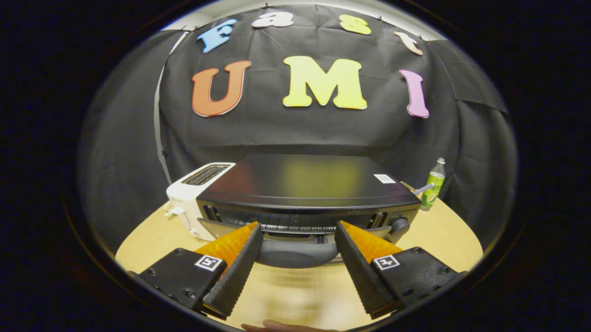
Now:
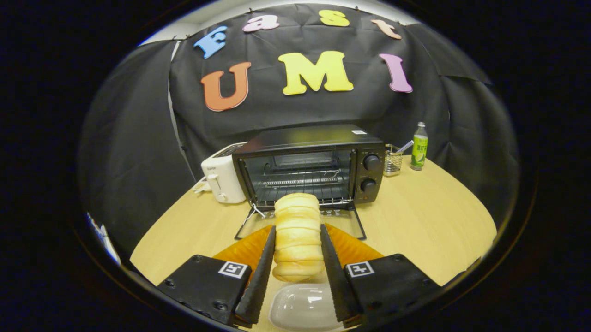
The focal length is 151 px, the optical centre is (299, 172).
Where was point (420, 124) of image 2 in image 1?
[439, 161]
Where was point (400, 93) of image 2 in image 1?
[416, 118]
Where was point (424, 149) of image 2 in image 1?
[438, 189]
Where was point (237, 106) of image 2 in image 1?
[225, 113]
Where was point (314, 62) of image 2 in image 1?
[325, 70]
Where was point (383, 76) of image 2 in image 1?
[401, 97]
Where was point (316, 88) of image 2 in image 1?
[323, 102]
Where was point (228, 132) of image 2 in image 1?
[212, 143]
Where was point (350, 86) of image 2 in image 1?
[363, 104]
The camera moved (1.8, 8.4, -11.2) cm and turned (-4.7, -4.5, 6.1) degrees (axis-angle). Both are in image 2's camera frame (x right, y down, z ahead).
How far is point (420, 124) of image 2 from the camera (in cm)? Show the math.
In image 1: (439, 161)
Lens distortion: too large to triangulate
Estimated depth: about 38.4 cm
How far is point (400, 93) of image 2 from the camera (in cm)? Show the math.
In image 1: (416, 118)
Lens distortion: too large to triangulate
Estimated depth: about 54.5 cm
